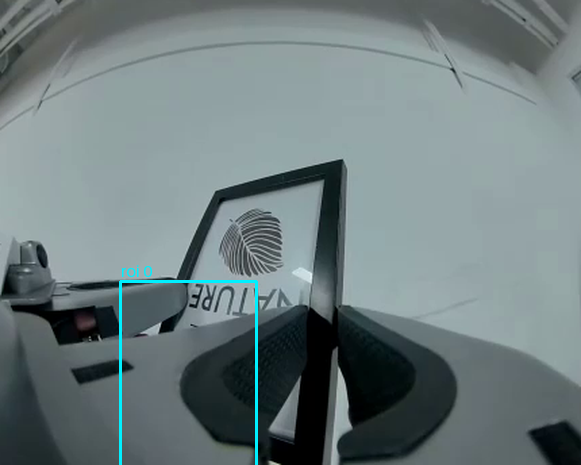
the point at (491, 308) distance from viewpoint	510 mm
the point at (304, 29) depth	695 mm
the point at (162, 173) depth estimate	602 mm
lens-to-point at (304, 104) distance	630 mm
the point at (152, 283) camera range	137 mm
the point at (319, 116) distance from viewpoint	623 mm
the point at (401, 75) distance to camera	660 mm
